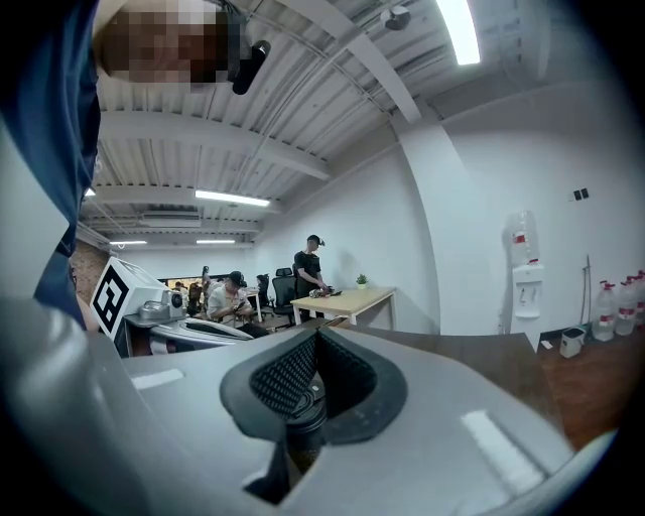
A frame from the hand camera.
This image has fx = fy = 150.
Operator: Answer this for the image: pixel [345, 189] closer to the camera than pixel [419, 197]?
Robot: no
Operator: Between pixel [396, 287] and pixel [445, 270], which is further from where the shot was taken? Answer in a sentence.
Robot: Comparing pixel [396, 287] and pixel [445, 270], the more distant object is pixel [396, 287].
Operator: farther from camera: pixel [346, 191] or pixel [399, 330]? Answer in a sentence.
Robot: When pixel [346, 191] and pixel [399, 330] are compared by camera distance, the farther is pixel [346, 191].
Operator: How far away does pixel [442, 255] sit from the point where this was shot? Answer in a sentence.
Robot: Relative to the camera, pixel [442, 255] sits at a depth of 1.24 m.
Operator: Let me check the distance from pixel [399, 330] to pixel [445, 270]. Answer in a sentence.
Robot: Pixel [399, 330] and pixel [445, 270] sit about 0.99 m from each other.
